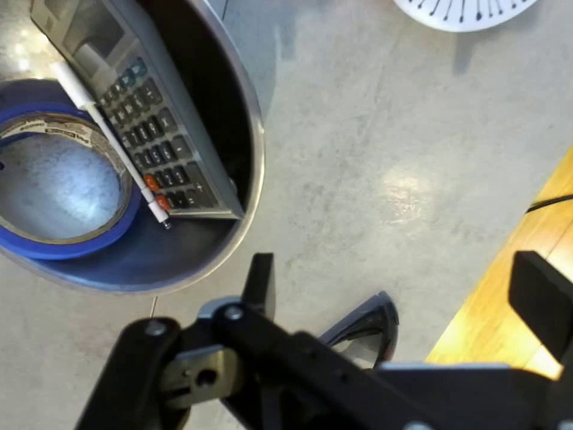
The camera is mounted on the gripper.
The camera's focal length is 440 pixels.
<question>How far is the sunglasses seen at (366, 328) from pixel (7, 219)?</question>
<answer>24.8 cm.</answer>
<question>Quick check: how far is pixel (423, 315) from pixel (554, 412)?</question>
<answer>26.4 cm.</answer>
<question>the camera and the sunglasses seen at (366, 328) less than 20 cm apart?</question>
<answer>Nope.</answer>
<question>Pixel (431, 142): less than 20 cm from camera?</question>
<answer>Nope.</answer>
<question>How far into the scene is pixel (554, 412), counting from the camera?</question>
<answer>7.0 cm.</answer>
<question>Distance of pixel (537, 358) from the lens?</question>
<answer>120.6 cm.</answer>
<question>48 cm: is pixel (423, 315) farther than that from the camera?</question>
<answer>Nope.</answer>
